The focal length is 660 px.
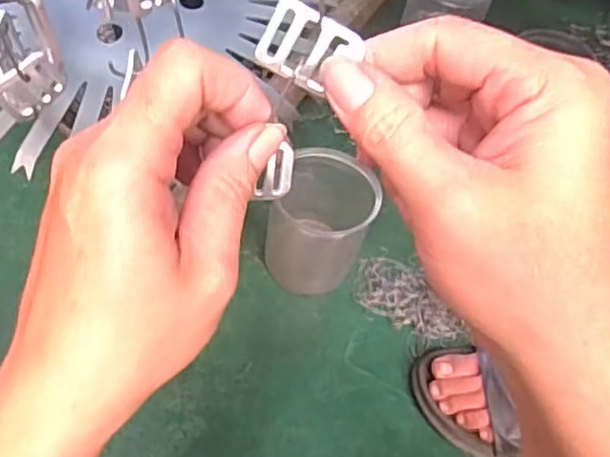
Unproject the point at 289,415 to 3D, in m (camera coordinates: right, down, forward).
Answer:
(-0.018, 0.188, 0.661)

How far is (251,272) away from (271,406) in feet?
0.490

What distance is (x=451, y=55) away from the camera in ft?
0.634

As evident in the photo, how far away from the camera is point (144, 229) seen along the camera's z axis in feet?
0.577

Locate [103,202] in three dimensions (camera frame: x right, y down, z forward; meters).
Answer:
(-0.055, -0.007, 0.174)

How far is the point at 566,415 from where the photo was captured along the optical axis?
0.184m

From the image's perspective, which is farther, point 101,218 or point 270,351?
point 270,351

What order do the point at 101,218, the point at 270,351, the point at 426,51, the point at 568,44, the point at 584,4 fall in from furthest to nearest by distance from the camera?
the point at 584,4, the point at 568,44, the point at 270,351, the point at 426,51, the point at 101,218

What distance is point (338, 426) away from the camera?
66.2 cm

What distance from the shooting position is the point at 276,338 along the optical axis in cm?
70.2

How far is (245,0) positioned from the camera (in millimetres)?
330

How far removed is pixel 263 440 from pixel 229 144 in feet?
1.622

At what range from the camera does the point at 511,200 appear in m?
0.177

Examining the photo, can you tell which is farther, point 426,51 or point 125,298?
point 426,51

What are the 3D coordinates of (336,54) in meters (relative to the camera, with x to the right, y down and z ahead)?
(0.009, -0.052, 0.201)

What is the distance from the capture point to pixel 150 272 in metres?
0.177

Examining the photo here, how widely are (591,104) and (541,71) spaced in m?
0.015

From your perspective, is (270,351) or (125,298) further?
(270,351)

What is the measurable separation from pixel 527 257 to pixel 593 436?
0.170 feet

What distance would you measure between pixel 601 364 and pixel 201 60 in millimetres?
136

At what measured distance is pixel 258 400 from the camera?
0.666 m

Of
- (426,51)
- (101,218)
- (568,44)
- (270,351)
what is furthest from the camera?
(568,44)
